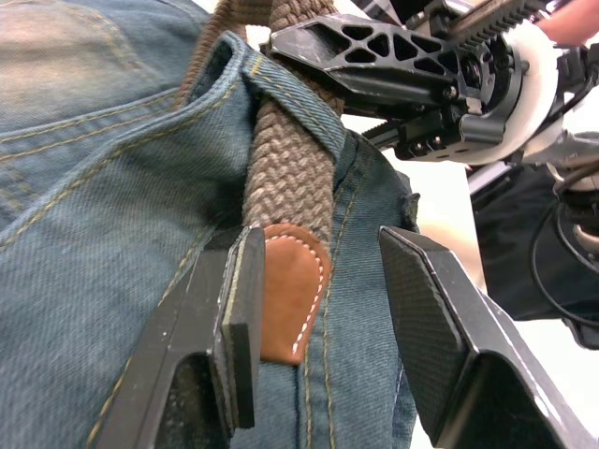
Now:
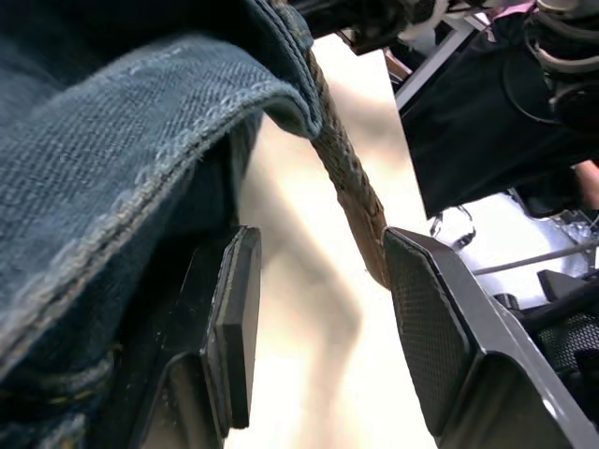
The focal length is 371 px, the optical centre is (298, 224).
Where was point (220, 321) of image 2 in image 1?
on the gripper
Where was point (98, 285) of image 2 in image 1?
on the gripper
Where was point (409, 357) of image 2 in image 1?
on the gripper
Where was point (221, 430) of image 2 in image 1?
on the gripper
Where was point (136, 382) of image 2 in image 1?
on the gripper
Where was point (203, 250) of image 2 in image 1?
on the gripper
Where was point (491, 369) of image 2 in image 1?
on the gripper
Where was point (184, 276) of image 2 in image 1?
on the gripper
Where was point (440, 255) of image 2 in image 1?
on the gripper
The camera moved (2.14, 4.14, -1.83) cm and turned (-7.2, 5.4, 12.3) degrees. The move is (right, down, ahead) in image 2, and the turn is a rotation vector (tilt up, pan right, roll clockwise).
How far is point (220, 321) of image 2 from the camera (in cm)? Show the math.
Match in image 1: it moves with the camera, so can't triangulate
Depth ≈ 5.8 cm
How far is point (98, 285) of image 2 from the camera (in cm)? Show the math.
Match in image 1: it moves with the camera, so can't triangulate
Depth ≈ 5.4 cm
